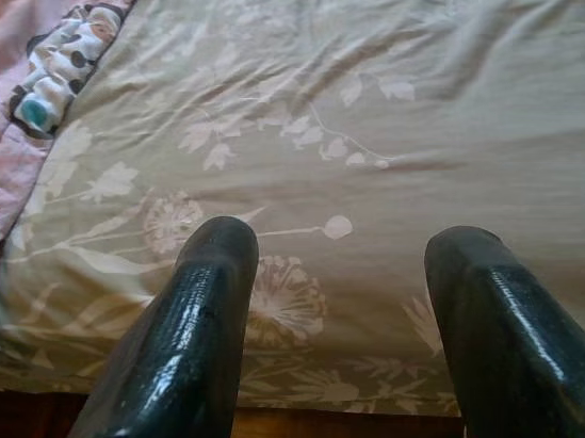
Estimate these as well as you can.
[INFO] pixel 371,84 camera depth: 0.400 meters.
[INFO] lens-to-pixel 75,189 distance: 0.427 meters.
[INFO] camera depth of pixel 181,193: 0.392 meters.
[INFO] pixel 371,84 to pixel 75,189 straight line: 0.305 meters.
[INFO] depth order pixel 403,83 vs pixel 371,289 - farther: Pixel 403,83.
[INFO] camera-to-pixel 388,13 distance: 0.444 meters.
